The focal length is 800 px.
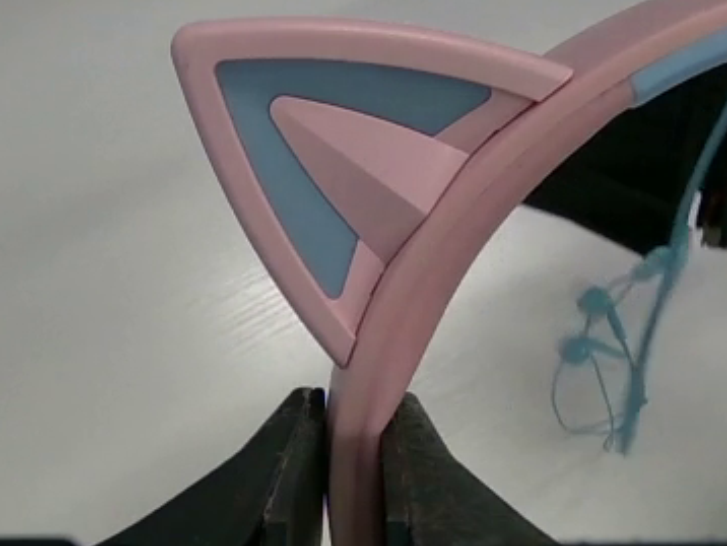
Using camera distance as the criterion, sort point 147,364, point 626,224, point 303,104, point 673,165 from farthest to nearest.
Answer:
1. point 147,364
2. point 626,224
3. point 673,165
4. point 303,104

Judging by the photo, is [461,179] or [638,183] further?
[638,183]

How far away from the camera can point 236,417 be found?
0.437 metres

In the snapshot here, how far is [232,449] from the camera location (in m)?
0.432

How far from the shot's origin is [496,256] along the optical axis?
0.481m

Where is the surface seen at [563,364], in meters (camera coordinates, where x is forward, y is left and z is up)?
(0.465, -0.118, -0.054)

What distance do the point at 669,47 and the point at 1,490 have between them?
1.346 feet

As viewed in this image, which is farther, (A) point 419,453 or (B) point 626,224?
(B) point 626,224

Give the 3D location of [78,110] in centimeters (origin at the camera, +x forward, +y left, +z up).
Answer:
(48.4, 17.0, 9.7)

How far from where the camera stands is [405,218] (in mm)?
111

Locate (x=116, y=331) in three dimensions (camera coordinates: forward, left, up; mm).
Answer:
(445, 137, -33)

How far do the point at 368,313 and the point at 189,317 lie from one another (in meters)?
0.352

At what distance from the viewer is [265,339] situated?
45.2cm

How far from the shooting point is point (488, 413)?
451 millimetres

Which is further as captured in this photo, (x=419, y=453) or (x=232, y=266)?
(x=232, y=266)

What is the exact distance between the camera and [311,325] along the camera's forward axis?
11.5cm

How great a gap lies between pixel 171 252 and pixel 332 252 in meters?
0.365

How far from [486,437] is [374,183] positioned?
1.183 ft

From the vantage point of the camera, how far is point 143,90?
19.37 inches

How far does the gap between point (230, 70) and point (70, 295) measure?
377 mm

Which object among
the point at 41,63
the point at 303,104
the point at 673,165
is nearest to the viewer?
the point at 303,104

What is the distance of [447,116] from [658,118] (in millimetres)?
211

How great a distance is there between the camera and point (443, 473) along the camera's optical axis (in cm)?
9.9
